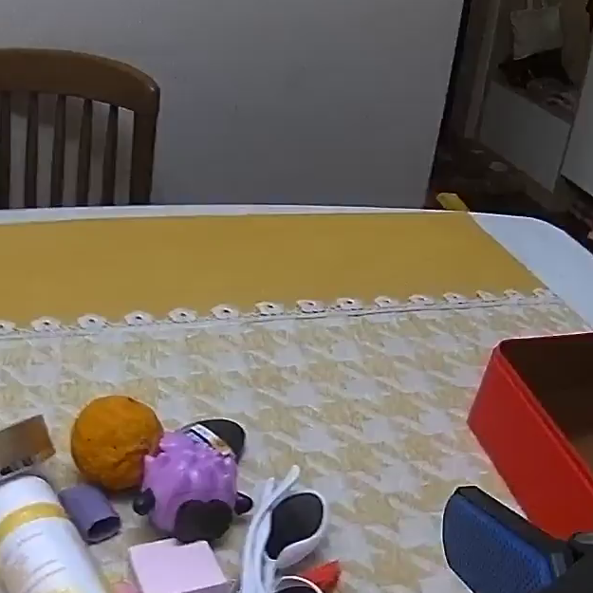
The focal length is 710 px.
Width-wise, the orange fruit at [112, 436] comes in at 4.3 cm.
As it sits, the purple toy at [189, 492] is 4.6 cm tall.
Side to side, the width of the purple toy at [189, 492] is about 5.6 cm.
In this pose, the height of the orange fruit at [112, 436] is 5.2 cm.
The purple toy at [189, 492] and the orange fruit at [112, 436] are 5.3 cm apart.
